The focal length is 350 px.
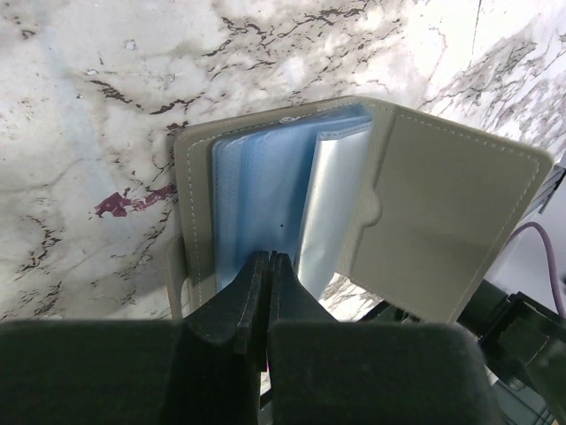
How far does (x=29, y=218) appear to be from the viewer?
0.093 m

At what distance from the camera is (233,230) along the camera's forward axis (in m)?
0.132

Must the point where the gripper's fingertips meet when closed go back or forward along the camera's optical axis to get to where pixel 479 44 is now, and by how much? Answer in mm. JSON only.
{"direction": "forward", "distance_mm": 45}

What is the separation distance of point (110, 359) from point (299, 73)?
0.382ft

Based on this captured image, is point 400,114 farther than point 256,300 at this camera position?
Yes

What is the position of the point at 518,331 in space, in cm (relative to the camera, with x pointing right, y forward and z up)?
(23.7, 34.9, -11.7)

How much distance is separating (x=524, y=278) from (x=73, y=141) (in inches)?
30.78

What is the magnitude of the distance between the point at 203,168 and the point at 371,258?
0.103 metres

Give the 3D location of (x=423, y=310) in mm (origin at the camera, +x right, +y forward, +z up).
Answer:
(70, 176, -48)

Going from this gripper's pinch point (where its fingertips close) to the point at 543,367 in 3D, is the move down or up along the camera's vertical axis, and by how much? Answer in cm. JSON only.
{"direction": "down", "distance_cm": 12.5}

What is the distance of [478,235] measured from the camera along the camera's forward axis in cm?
13.9

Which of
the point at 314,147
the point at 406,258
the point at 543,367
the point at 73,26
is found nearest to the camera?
the point at 73,26

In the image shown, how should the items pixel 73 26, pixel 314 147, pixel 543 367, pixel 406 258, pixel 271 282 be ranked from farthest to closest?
pixel 543 367, pixel 406 258, pixel 314 147, pixel 271 282, pixel 73 26

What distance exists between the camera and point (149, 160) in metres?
0.107

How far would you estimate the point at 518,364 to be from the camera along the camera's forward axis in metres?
0.341

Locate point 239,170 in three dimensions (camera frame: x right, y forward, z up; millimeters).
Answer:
(-16, 118, 16)

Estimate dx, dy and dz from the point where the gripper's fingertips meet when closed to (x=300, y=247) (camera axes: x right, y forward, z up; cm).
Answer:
(1.3, 0.3, 0.5)

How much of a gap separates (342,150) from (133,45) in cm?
7.9

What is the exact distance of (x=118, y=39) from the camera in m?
0.085

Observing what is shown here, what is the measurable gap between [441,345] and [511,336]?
40.2cm

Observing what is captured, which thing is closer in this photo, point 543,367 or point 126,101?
point 126,101

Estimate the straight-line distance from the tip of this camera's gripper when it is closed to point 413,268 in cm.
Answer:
7.1

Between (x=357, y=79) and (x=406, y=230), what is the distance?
0.070 metres

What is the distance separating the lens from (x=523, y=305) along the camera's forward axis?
35.6 cm

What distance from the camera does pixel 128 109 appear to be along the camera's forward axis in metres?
0.095

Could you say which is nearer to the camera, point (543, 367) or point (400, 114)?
point (400, 114)

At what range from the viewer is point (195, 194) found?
4.68 inches
